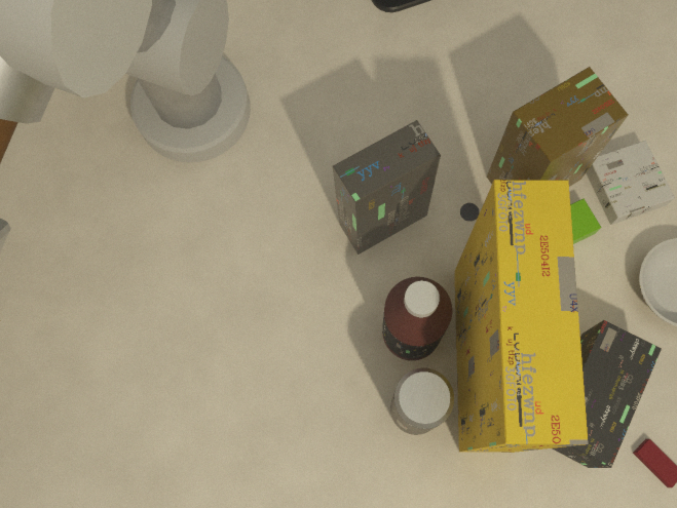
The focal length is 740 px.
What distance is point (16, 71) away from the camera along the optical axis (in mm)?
410

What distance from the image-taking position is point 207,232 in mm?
839

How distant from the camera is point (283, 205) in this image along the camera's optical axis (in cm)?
84.4

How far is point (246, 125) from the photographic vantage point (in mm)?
866

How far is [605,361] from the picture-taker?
70.2cm

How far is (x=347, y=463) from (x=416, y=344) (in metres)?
0.17

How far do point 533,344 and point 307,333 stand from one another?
0.33m

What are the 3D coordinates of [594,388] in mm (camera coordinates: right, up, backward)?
(244, -128, -696)

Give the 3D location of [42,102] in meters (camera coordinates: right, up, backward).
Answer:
(-0.173, 0.089, -0.439)

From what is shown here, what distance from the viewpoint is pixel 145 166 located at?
86.4 centimetres

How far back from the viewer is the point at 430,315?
65.5 cm

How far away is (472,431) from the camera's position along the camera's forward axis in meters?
0.66

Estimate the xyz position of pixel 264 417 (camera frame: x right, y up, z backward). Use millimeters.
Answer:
(-78, -172, -779)

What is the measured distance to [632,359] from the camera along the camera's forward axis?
2.302ft
